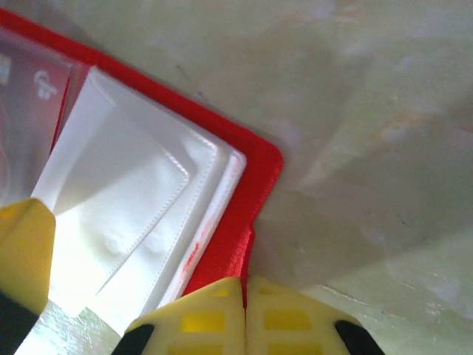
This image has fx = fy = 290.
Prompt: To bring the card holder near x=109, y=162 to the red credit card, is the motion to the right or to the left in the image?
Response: left

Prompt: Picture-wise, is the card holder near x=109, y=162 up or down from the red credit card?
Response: down

